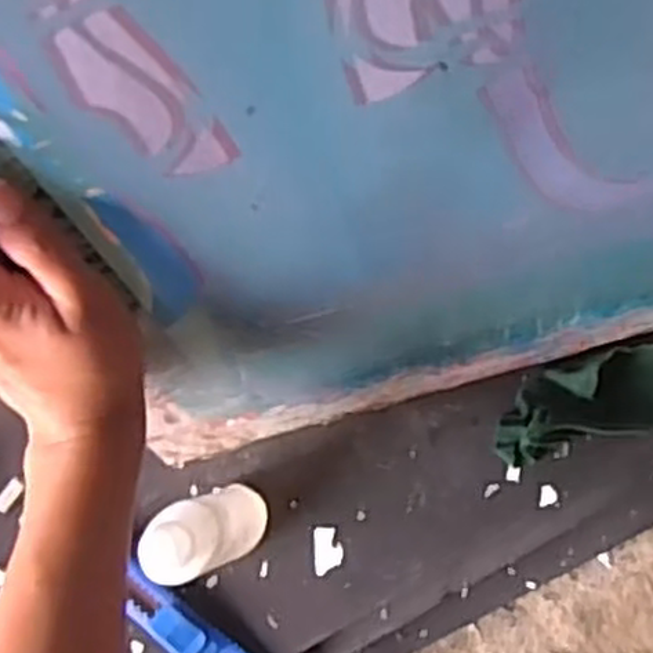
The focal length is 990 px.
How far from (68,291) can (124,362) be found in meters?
0.044

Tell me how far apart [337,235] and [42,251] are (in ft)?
0.339

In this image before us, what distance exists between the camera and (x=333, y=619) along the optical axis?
0.470 meters

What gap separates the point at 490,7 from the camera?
283 mm

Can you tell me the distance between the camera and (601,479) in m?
0.460

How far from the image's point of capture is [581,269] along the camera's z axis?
398mm

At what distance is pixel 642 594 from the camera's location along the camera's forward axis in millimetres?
497

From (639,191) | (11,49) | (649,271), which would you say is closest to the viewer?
(11,49)

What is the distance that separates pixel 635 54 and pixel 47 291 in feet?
0.659

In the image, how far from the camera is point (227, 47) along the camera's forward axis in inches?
11.08

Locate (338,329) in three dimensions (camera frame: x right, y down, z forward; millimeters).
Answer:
(5, 1, 408)

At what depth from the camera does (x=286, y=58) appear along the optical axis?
28.6cm

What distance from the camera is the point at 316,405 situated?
1.468ft

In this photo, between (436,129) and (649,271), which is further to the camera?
(649,271)

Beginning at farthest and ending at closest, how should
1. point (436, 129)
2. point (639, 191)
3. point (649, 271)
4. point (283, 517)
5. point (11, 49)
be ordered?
point (283, 517) > point (649, 271) > point (639, 191) > point (436, 129) > point (11, 49)

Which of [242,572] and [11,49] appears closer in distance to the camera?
[11,49]

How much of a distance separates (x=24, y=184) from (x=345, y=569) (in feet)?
0.812

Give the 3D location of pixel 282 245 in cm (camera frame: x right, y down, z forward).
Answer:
(-1.6, -2.9, 35.8)

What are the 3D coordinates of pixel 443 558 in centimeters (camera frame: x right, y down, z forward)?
(5.6, 11.1, 46.4)

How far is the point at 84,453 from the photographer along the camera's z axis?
34.6 centimetres

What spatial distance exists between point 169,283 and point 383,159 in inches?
3.60

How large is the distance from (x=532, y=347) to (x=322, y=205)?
0.139 meters
